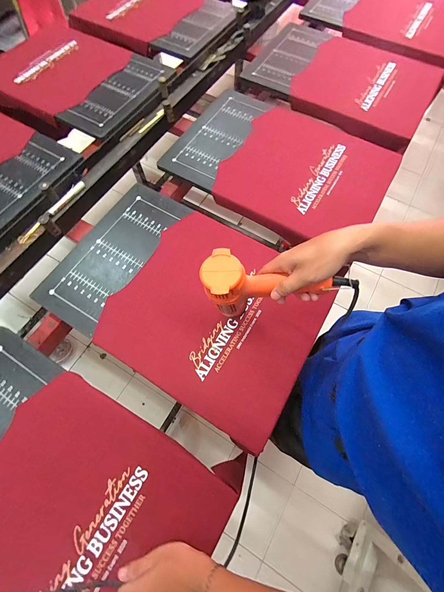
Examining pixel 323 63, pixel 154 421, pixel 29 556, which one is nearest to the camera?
pixel 29 556

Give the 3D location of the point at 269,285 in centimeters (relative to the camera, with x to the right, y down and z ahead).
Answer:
(7.1, -1.6, 38.5)

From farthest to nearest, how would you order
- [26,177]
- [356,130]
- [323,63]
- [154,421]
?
[154,421] → [323,63] → [356,130] → [26,177]

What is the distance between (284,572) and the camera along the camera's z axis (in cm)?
109.2

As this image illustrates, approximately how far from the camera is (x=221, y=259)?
361 mm

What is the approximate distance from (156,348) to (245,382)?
201mm

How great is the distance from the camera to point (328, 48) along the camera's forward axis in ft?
3.189

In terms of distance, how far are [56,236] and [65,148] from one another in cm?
32.3

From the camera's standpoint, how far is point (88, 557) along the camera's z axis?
0.423 m

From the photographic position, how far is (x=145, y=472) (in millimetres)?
465

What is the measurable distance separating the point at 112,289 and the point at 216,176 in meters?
0.419

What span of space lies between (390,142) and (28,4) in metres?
2.344

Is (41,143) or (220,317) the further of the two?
(41,143)

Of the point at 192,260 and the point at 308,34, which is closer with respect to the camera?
the point at 192,260

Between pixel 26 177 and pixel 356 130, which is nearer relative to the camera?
pixel 26 177

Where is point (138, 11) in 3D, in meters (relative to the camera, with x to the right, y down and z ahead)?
(-0.369, -1.257, 1.139)

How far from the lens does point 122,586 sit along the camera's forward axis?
37.9cm

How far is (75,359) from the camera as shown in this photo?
1331 mm

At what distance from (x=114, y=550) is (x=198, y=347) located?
1.174ft

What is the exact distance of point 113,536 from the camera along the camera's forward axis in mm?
431

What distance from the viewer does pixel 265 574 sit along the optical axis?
107.4 cm

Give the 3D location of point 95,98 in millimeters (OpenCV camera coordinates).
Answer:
(-435, -680, 889)

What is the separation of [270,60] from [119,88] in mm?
553
